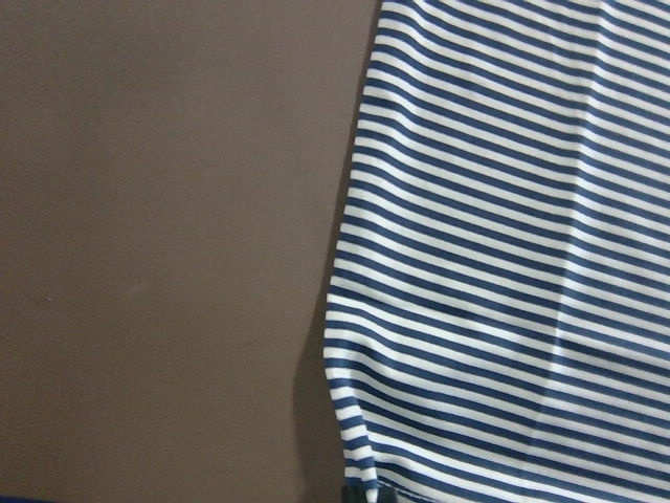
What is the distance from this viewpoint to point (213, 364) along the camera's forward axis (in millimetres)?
170

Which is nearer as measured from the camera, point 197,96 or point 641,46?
point 197,96

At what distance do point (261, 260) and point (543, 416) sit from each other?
118 millimetres

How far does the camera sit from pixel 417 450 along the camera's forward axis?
171 millimetres

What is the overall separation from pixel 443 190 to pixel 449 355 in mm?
61

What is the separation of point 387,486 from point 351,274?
7.3cm

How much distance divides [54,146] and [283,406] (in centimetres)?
12.0

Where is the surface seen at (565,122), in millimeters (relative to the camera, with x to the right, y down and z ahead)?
(90, -51, 189)

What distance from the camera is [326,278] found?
175 millimetres

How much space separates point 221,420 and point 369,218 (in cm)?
8.8

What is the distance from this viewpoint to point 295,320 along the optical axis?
0.173m

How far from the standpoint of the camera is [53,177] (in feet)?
0.551

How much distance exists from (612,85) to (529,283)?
88 millimetres

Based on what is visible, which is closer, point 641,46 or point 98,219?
point 98,219

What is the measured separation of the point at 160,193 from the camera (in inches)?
6.74

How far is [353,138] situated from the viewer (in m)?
0.179

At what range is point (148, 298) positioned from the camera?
0.554 feet

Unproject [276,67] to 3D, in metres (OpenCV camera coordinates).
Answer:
(-0.021, -0.068, 0.177)

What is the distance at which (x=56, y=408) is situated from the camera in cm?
16.4

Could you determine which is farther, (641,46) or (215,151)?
(641,46)

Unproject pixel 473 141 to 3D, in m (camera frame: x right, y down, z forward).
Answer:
(0.052, -0.043, 0.185)
